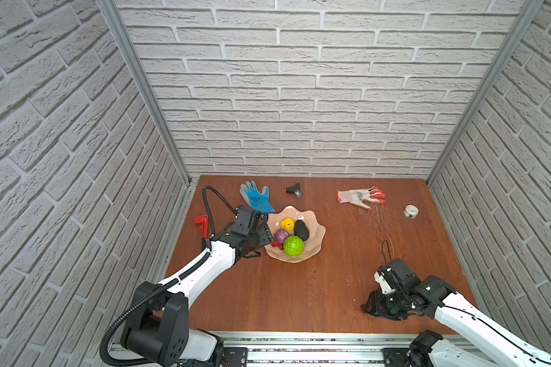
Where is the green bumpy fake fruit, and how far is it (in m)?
(294, 245), 0.923 m
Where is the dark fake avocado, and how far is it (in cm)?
(301, 230), 98.8 cm
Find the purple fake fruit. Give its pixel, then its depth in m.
(281, 234), 0.981 m
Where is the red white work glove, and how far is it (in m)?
(361, 197), 1.181 m
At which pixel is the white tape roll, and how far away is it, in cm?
(410, 211), 110.6 cm
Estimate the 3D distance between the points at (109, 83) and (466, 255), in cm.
138.5
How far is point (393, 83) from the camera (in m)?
0.930
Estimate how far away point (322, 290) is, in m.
0.898
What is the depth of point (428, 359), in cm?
64.9
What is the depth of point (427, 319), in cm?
84.7
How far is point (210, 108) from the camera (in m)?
0.999
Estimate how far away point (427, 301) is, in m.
0.557
